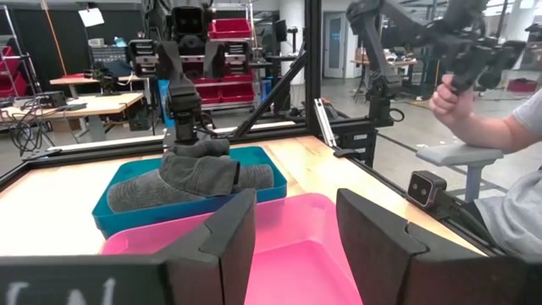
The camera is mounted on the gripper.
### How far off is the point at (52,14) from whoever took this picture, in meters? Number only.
3.499

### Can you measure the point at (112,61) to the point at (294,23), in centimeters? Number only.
280.2

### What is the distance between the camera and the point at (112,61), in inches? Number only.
146.5

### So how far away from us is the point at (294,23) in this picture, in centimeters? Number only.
447.9

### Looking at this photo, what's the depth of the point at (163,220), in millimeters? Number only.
359

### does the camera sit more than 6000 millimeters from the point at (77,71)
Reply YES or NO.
NO

